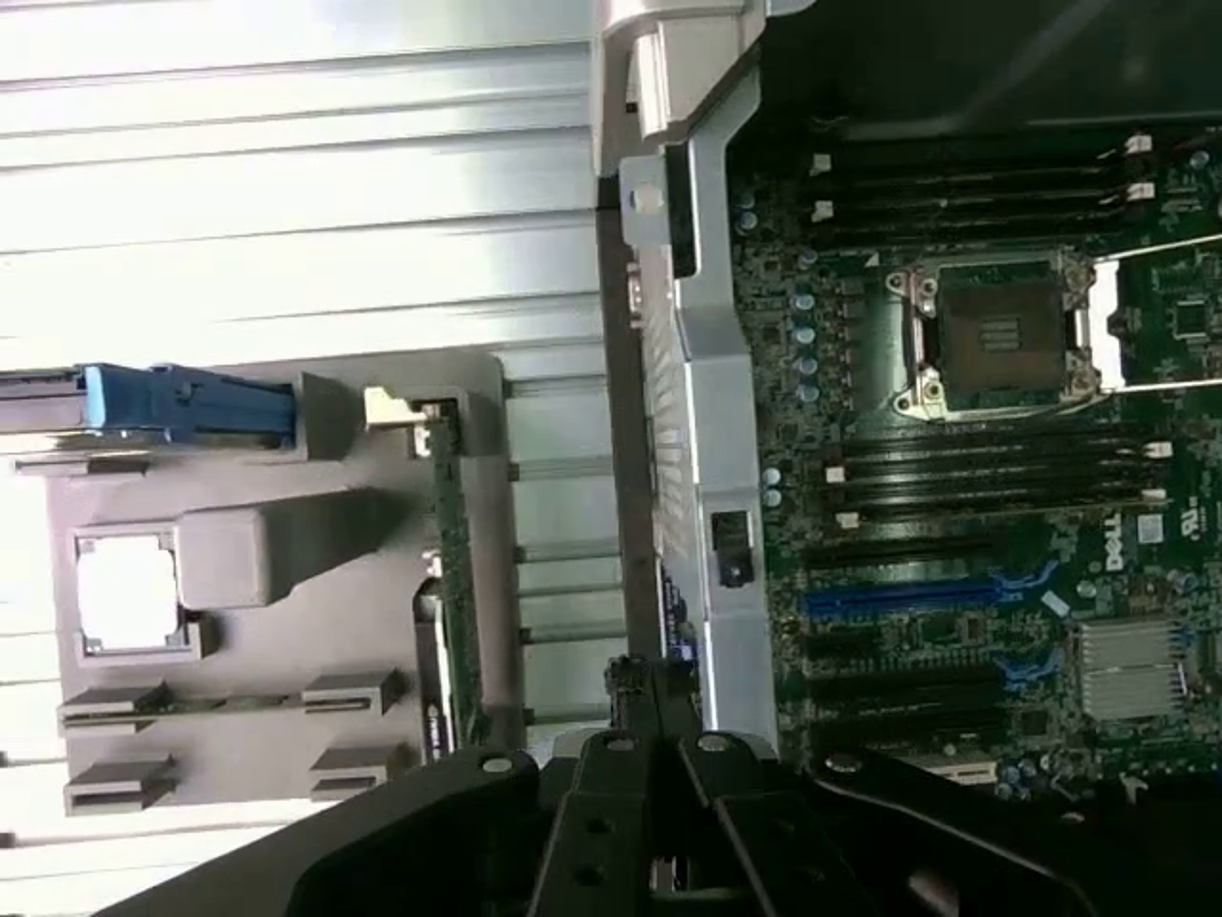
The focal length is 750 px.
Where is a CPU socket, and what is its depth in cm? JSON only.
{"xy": [995, 325], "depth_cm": 34.2}
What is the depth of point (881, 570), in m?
0.34
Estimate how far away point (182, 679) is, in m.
0.35
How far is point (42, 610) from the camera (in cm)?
36.1
